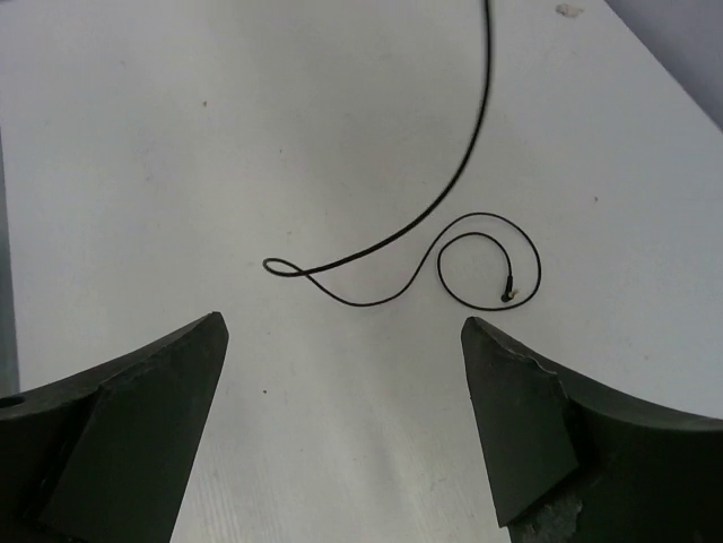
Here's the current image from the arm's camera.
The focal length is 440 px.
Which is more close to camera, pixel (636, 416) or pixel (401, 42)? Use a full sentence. Pixel (636, 416) and pixel (401, 42) differ in depth, and the closer of them is pixel (636, 416).
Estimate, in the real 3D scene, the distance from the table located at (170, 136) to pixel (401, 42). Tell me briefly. Straight-line distance, the table located at (170, 136) to pixel (401, 42): 28.4 cm.
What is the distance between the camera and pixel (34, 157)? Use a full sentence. The range from the camera to pixel (34, 157) is 46.8 cm.
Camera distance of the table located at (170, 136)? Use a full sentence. The camera sees the table located at (170, 136) at a depth of 47.1 cm.
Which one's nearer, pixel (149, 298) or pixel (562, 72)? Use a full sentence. Between pixel (149, 298) and pixel (562, 72), the one closer to the camera is pixel (149, 298).
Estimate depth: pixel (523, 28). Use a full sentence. The estimated depth of pixel (523, 28) from the camera is 51.3 cm.
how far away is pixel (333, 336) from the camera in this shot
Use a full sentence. The scene depth at pixel (333, 336) is 37.1 cm.
